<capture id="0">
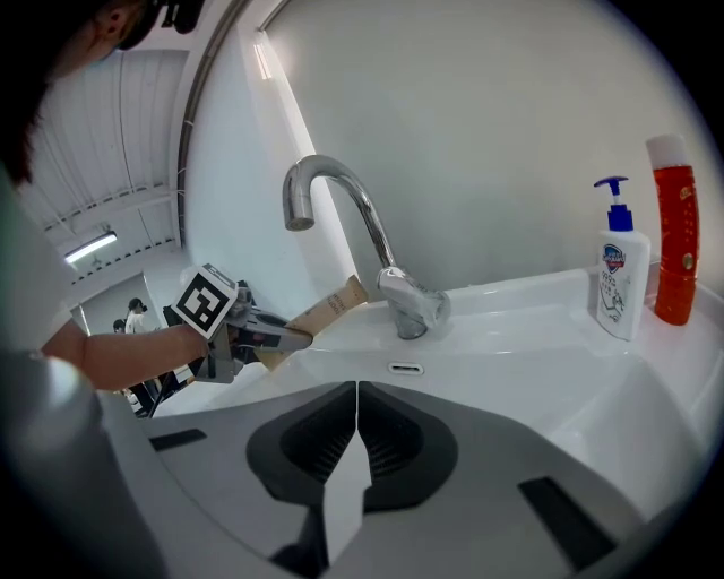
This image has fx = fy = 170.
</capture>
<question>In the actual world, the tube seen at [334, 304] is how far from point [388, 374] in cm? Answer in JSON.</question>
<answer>{"estimate_cm": 13.6}</answer>
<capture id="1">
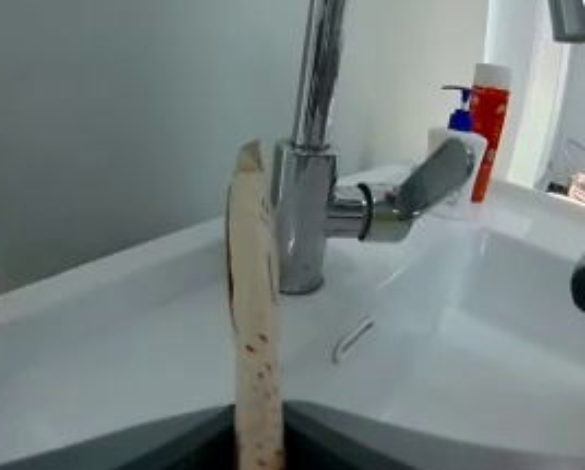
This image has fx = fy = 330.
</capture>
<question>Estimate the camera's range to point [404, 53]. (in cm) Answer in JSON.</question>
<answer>{"estimate_cm": 65.9}</answer>
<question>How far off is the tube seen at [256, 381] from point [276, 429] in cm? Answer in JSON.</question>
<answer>{"estimate_cm": 1.5}</answer>
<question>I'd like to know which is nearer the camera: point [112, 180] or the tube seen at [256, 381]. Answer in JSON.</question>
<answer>{"estimate": "tube seen at [256, 381]"}</answer>
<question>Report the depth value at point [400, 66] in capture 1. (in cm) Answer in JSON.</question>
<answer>{"estimate_cm": 65.9}</answer>
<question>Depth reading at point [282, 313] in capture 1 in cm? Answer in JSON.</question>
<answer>{"estimate_cm": 22.6}</answer>
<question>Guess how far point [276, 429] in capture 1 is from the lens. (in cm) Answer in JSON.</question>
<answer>{"estimate_cm": 8.1}</answer>
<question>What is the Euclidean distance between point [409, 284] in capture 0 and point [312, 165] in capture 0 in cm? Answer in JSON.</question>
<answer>{"estimate_cm": 14.7}</answer>
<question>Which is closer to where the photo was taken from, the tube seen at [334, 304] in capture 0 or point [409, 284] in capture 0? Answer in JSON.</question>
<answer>{"estimate": "point [409, 284] in capture 0"}</answer>
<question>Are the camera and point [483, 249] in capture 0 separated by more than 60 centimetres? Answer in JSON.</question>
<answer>{"estimate": false}</answer>
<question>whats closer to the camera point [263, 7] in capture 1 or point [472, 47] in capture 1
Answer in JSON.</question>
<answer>{"estimate": "point [263, 7] in capture 1"}</answer>
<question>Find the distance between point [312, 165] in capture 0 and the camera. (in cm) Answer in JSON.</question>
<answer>{"estimate_cm": 13.2}</answer>
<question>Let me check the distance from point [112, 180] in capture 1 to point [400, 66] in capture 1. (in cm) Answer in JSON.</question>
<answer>{"estimate_cm": 62.9}</answer>
